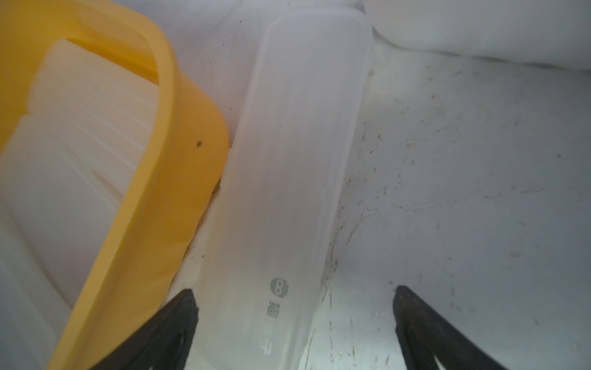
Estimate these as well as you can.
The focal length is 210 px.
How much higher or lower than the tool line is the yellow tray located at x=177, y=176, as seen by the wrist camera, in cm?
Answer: up by 4.1 centimetres
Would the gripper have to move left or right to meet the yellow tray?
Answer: left
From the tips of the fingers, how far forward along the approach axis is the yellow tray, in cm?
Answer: 3.5 centimetres
